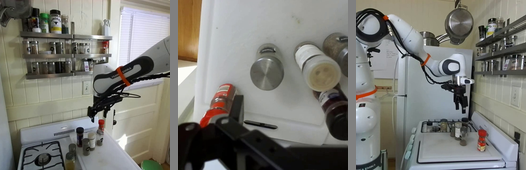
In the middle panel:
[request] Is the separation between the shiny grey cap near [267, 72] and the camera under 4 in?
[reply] no
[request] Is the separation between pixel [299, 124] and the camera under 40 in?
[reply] yes
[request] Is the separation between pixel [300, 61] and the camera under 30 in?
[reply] yes
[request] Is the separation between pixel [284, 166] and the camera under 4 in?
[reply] yes
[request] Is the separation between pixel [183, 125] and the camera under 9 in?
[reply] yes
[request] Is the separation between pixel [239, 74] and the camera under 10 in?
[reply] no
